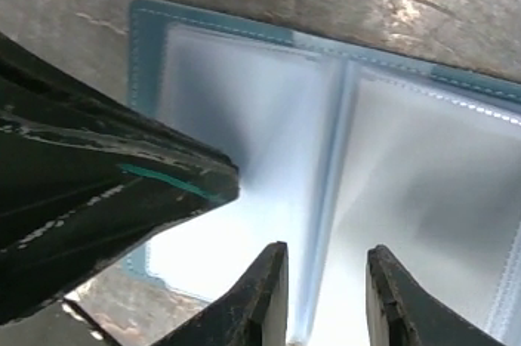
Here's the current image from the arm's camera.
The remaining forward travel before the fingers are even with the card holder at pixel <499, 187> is 19 millimeters.
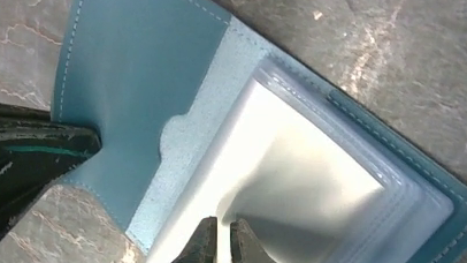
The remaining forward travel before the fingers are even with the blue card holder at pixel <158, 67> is 57 millimeters.
